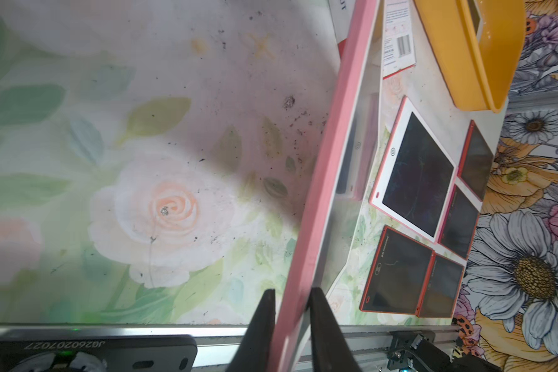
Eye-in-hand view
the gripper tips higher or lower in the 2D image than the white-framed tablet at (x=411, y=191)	lower
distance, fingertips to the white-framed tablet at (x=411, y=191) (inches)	15
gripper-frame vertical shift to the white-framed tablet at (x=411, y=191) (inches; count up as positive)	-4
